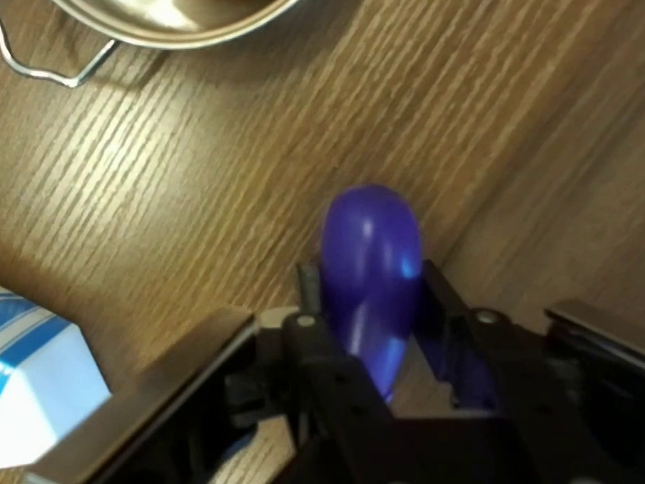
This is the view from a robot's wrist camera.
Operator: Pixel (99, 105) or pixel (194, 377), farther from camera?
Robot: pixel (99, 105)
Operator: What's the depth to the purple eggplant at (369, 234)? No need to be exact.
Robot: 15 cm
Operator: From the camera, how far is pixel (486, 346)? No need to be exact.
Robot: 11 cm
